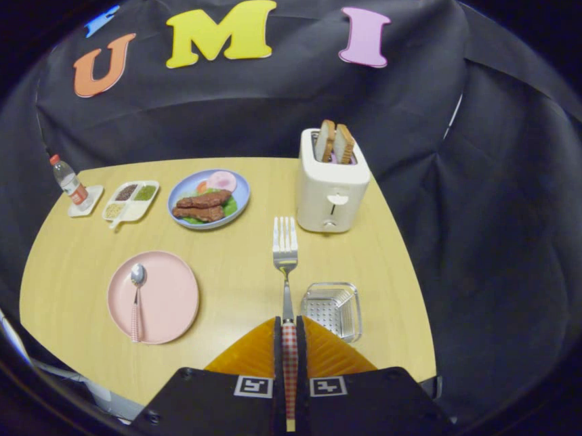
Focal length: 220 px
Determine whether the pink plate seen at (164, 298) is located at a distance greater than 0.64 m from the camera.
nope
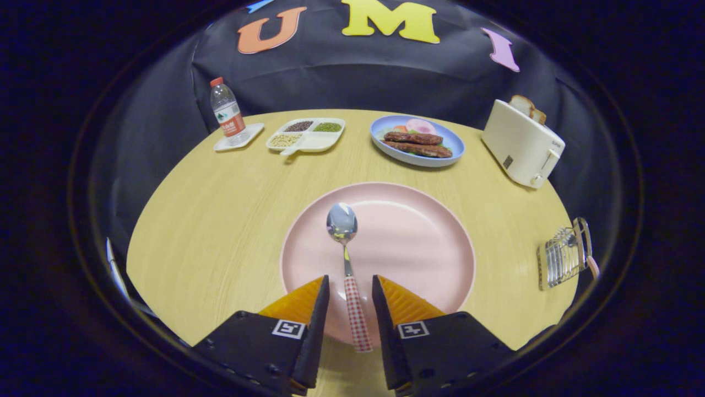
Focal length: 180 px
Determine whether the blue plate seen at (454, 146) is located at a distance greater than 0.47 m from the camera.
nope
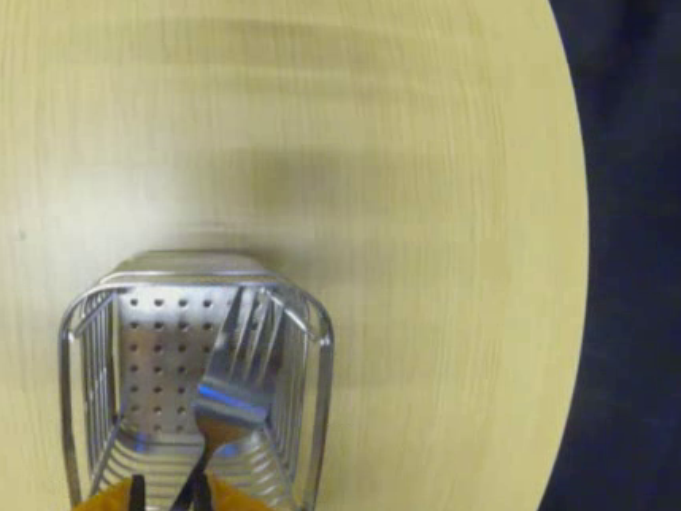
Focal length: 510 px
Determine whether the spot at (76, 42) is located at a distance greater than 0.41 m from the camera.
nope
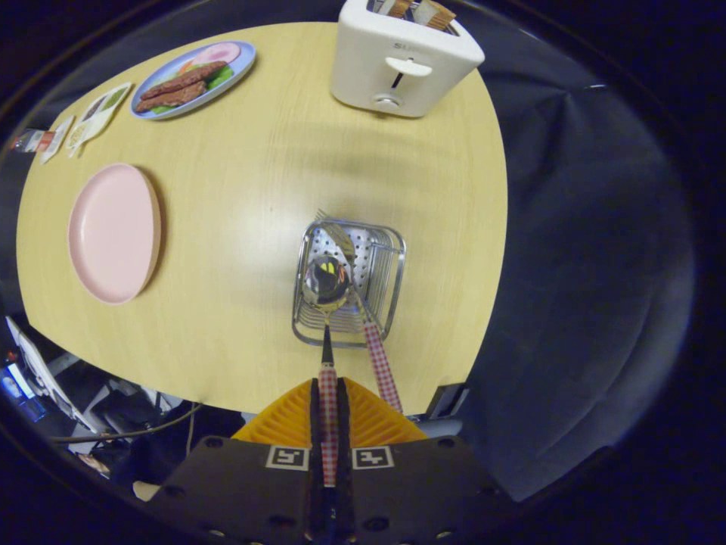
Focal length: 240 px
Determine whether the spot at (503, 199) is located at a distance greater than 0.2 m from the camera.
yep
